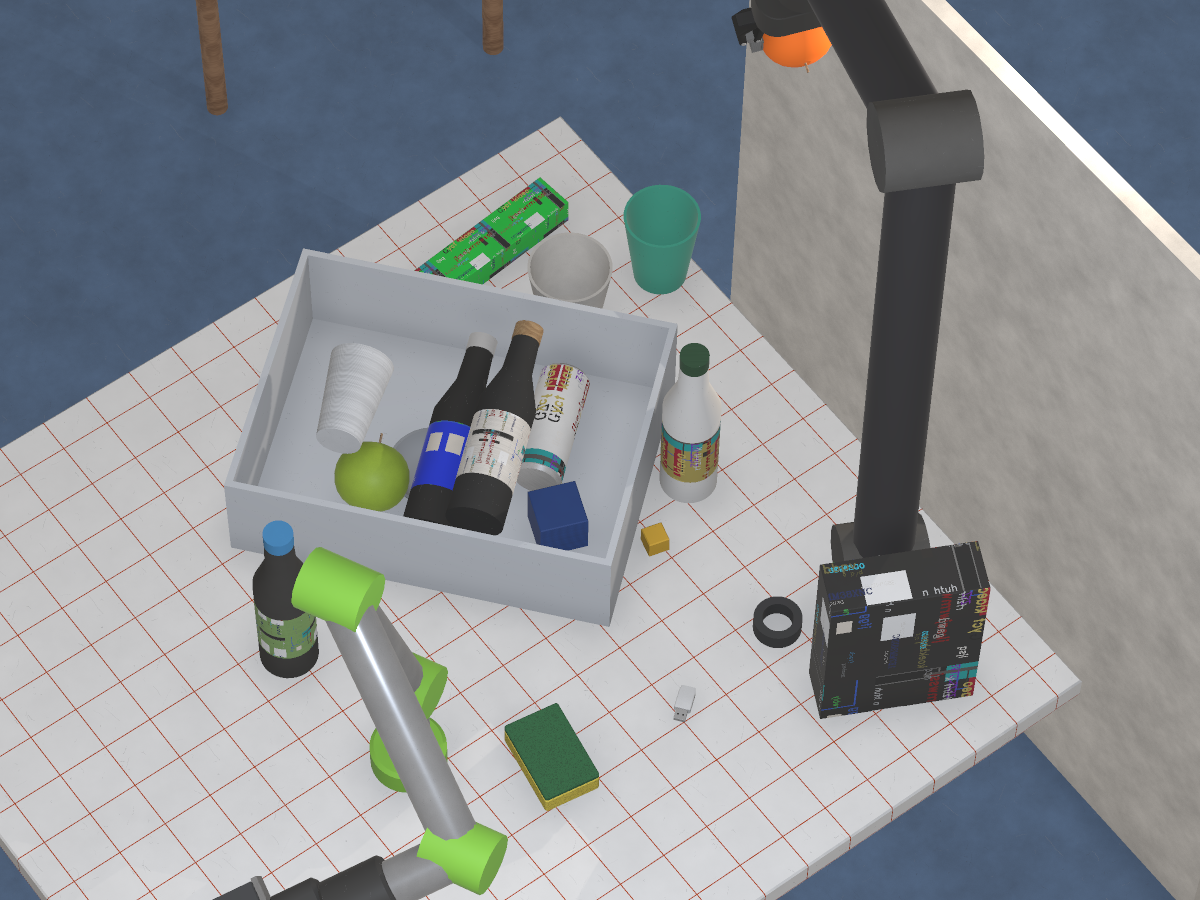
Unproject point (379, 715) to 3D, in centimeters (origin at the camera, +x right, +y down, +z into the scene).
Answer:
(-19.7, 23.7, 397.4)

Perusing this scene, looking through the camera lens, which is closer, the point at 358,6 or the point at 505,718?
the point at 505,718

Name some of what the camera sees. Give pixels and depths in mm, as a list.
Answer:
- cup [661,236]: 4754 mm
- bottle [497,439]: 4494 mm

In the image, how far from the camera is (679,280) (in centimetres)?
473.3

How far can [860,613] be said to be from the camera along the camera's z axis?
430.2cm

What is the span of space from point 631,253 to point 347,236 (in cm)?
115.9

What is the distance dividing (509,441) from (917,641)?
46.7 cm

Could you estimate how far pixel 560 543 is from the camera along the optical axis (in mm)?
4552

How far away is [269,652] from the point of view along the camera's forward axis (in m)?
4.454

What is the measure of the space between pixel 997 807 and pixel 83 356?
131.2 centimetres

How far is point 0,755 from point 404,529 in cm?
46.2

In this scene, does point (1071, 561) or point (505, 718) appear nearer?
point (505, 718)

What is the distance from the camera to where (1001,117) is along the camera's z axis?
4612mm

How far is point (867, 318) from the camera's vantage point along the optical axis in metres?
5.161

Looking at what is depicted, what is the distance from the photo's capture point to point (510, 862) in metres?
4.378

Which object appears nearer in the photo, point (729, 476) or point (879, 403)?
point (879, 403)

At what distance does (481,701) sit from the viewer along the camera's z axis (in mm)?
4476

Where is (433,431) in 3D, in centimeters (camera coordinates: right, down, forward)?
(-17.0, -1.9, 454.9)
